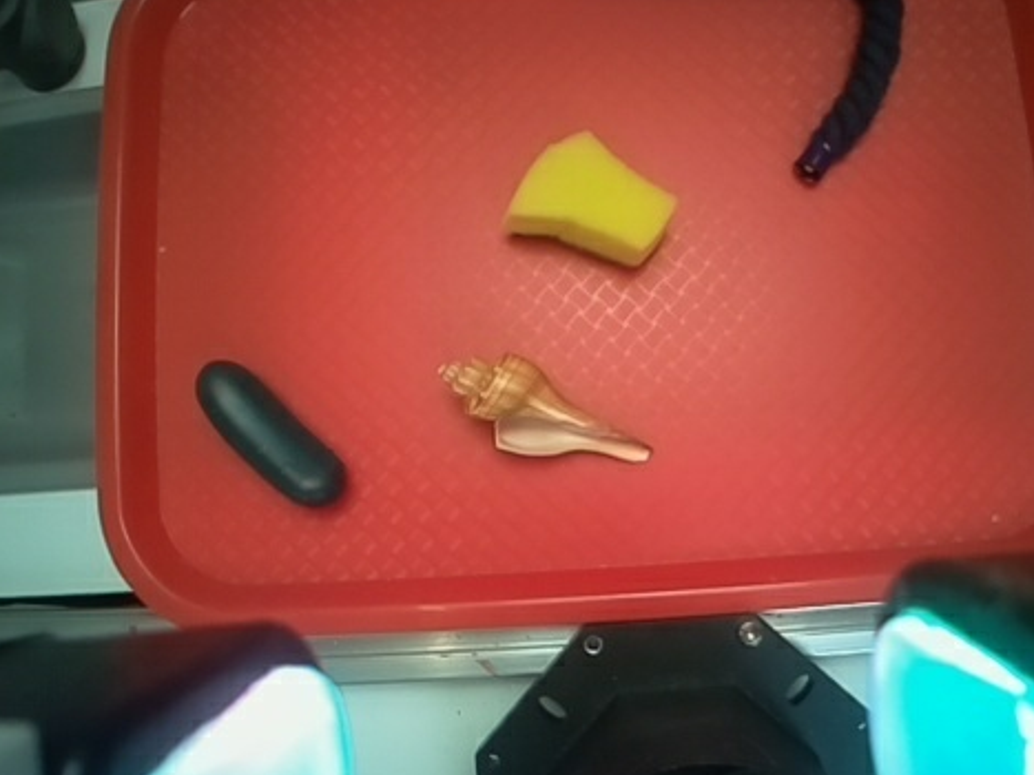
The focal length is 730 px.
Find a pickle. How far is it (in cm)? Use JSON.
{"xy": [271, 432], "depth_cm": 27.8}
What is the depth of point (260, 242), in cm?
29.9
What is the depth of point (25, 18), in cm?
28.2
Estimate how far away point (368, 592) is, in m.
0.28
